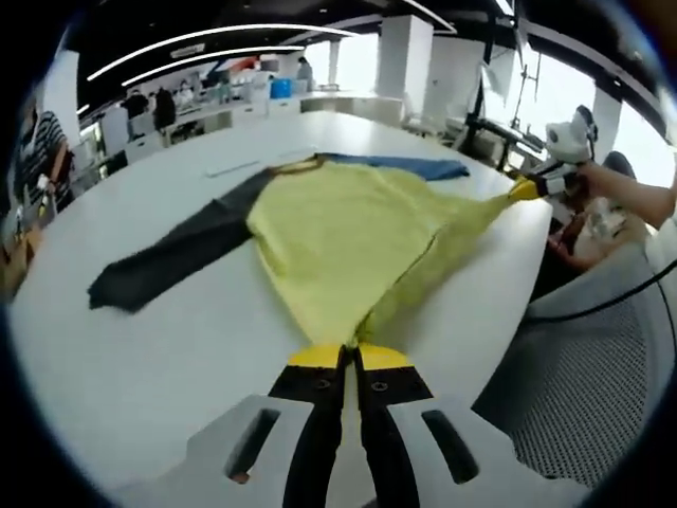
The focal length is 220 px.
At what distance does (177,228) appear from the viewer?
0.273m

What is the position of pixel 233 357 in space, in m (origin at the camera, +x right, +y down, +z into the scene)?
(-0.097, 0.091, 0.156)

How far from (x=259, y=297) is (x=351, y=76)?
5.755 metres

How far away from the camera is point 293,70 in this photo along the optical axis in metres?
4.154

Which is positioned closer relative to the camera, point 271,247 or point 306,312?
point 306,312

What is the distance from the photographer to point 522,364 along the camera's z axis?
151 millimetres

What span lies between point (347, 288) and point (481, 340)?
14.6cm

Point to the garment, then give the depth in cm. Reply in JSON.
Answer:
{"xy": [339, 233], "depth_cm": 27.8}

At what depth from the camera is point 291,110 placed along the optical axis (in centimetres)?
207.6

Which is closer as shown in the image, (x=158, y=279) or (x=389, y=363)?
(x=389, y=363)

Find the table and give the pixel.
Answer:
(159, 339)

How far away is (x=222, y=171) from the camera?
1.395ft

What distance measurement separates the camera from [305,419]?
0.050 meters

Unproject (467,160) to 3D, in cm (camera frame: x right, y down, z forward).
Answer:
(38.1, -28.3, 60.5)

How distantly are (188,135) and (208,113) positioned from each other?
2565mm

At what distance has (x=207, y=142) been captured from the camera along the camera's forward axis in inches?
25.27

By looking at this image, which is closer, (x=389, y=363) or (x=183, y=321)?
(x=389, y=363)

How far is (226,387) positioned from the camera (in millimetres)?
134

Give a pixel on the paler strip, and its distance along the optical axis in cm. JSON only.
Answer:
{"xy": [245, 166], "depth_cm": 44.4}

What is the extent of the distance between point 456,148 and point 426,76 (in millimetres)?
2841
